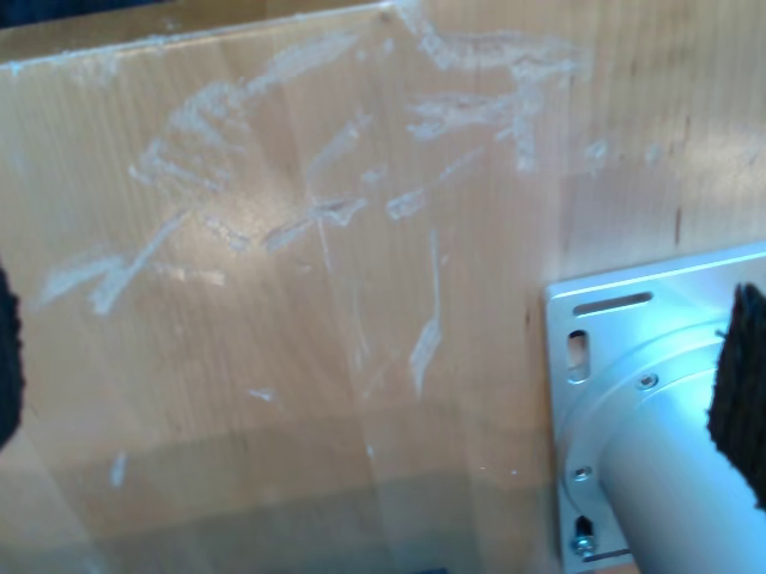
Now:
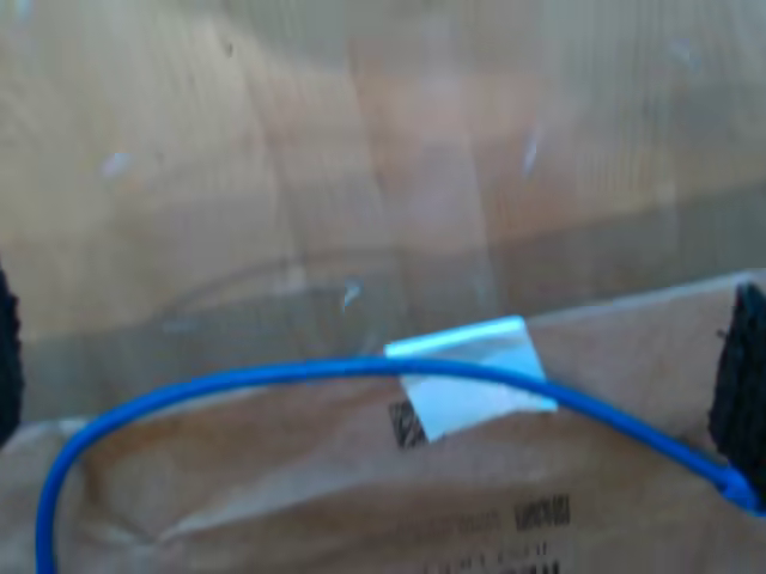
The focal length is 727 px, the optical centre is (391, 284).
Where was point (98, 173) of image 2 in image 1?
out of view
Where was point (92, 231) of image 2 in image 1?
out of view
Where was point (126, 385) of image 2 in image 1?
out of view
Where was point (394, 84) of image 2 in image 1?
out of view
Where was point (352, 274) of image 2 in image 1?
out of view
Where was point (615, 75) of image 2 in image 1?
[176, 415]
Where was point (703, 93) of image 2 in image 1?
[274, 427]
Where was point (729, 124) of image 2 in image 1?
[307, 449]
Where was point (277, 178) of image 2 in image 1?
out of view
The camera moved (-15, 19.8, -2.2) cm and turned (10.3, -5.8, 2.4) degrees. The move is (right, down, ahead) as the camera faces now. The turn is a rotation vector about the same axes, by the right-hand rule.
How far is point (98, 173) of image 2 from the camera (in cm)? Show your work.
Match in image 1: out of view, so can't triangulate
Depth by eye ≈ 31.8 cm
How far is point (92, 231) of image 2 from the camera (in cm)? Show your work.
Match in image 1: out of view, so can't triangulate
Depth by eye ≈ 32.8 cm
